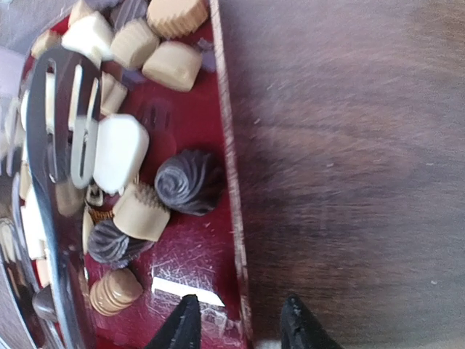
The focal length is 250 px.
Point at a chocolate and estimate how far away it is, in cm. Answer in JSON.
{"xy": [189, 179], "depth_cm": 9.4}
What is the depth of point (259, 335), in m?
0.10
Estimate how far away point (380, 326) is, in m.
0.09
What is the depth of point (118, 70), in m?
0.12
